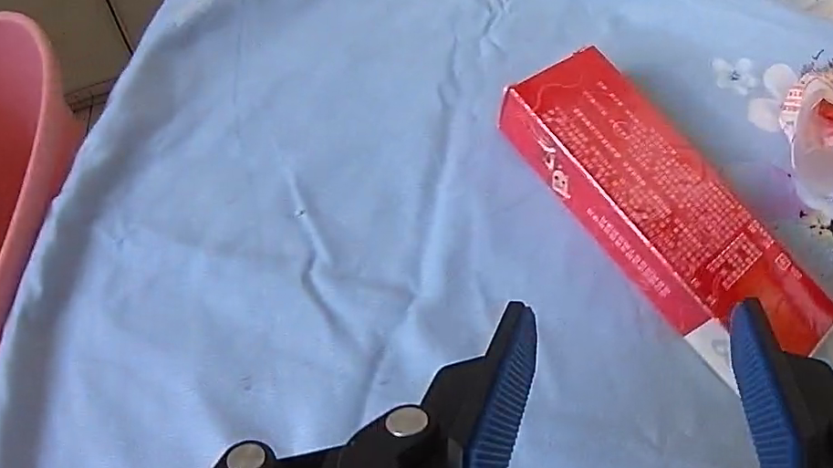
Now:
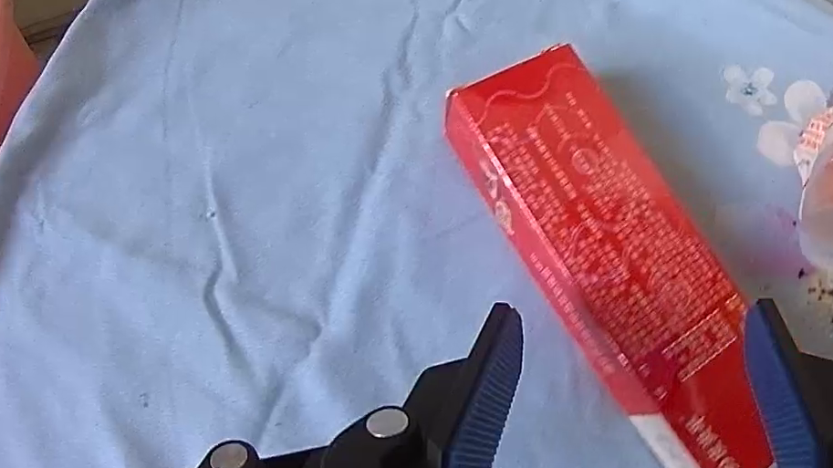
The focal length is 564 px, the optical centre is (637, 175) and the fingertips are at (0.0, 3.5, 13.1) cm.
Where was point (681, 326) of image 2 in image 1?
[717, 246]
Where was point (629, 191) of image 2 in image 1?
[660, 149]
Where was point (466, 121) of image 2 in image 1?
[523, 108]
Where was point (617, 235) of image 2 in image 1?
[656, 182]
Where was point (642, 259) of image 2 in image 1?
[679, 198]
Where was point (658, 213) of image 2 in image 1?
[684, 164]
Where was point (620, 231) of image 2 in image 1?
[658, 179]
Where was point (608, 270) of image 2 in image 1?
[654, 209]
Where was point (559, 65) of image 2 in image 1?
[589, 62]
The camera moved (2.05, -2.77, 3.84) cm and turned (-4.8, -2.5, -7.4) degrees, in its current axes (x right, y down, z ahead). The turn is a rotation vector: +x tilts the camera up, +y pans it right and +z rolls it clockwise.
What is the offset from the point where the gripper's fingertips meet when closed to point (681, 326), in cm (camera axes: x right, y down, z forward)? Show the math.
Same point in image 1: (717, 246)
Lens distortion: small
With the camera's turn undone = (717, 246) rotated by (4.8, 2.5, 7.4) degrees = (735, 210)
Shift in y = 210 - 326 = -116 px
Pixels from centre = 210 - 175 = 35 px
Depth = (focal length * move down - pixels from centre * move ahead) / shift = (564 * (-2.77) - 35 * 3.84) / (-116) = (-1562.28 - 134.4) / (-116) = -1696.68 / (-116) = 14.6 cm
Right of the camera = (x - centre x) * depth / focal length = (681 - 637) * 14.6 / 564 = 1.1 cm
Down from the camera = (y - centre y) * depth / focal length = (326 - 175) * 14.6 / 564 = 3.9 cm
Offset = (right, down, depth) - fingertips = (1.1, 3.9, 14.6) - (0.0, 3.5, 13.1) = (1.1, 0.4, 1.5) cm
If I closed now, would that point be between the fingertips? maybe
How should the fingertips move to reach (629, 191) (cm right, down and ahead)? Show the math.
Same point in image 1: (660, 149)
Lens distortion: small
With the camera's turn undone = (660, 149) rotated by (4.8, 2.5, 7.4) degrees = (691, 106)
Shift in y = 106 - 191 = -85 px
Pixels from centre = 106 - 175 = -69 px
Depth = (focal length * move down - pixels from centre * move ahead) / shift = (564 * (-2.77) - (-69) * 3.84) / (-85) = (-1562.28 - (-264.96)) / (-85) = -1297.32 / (-85) = 15.3 cm
Right of the camera = (x - centre x) * depth / focal length = (629 - 637) * 15.3 / 564 = -0.2 cm
Down from the camera = (y - centre y) * depth / focal length = (191 - 175) * 15.3 / 564 = 0.4 cm
Offset = (right, down, depth) - fingertips = (-0.2, 0.4, 15.3) - (0.0, 3.5, 13.1) = (-0.2, -3.1, 2.2) cm
If I closed now, would that point be between the fingertips? no
